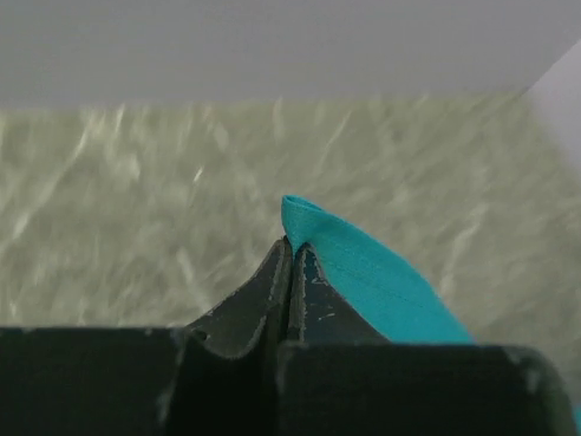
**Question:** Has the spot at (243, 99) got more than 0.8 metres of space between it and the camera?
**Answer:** No.

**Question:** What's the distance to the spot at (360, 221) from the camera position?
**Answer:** 55.2 centimetres.

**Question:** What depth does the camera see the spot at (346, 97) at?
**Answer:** 61.8 centimetres.

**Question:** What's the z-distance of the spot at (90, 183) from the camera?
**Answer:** 45.4 centimetres.

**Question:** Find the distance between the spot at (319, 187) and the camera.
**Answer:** 55.8 centimetres.

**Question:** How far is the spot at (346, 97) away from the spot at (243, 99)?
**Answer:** 15.1 centimetres.

